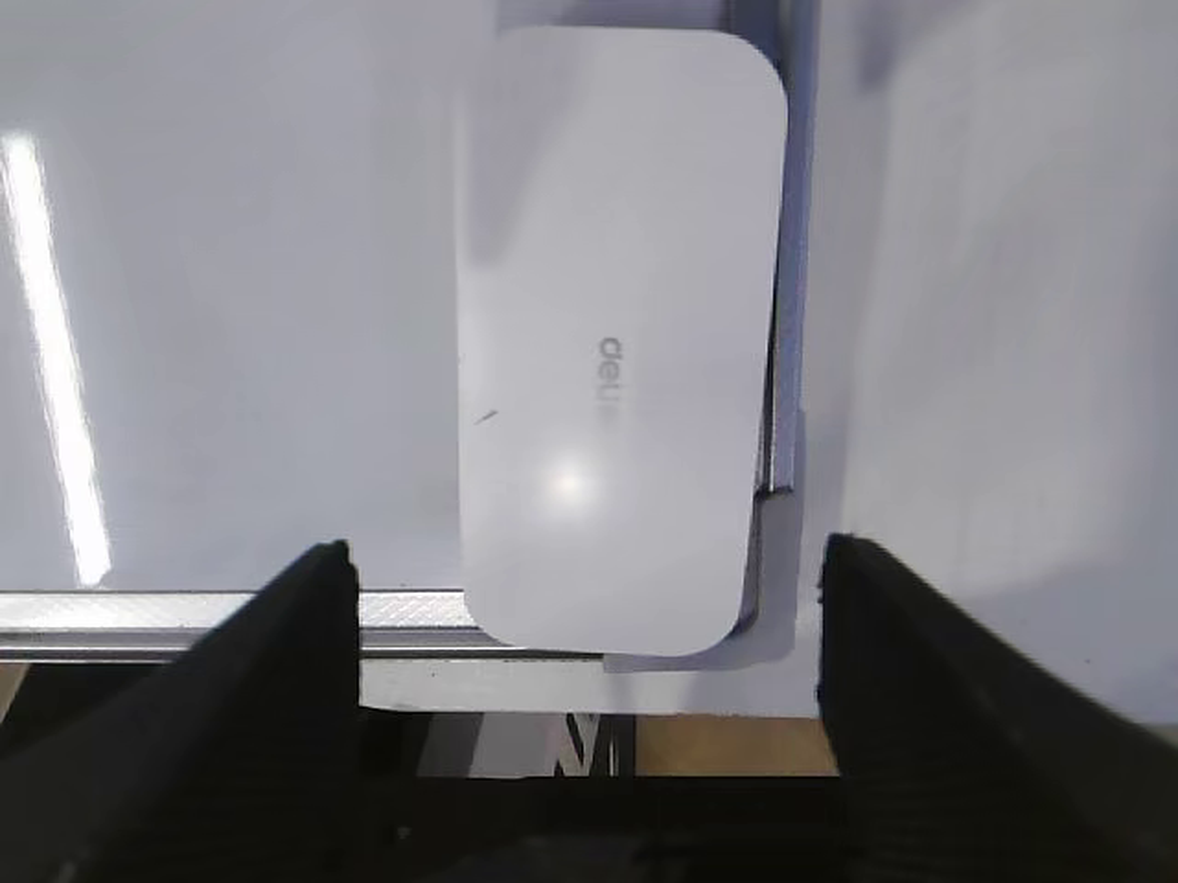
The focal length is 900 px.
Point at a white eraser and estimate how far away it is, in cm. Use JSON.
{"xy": [619, 332], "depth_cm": 17.5}
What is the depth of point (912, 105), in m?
0.20
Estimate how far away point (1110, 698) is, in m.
0.25
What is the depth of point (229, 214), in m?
0.21
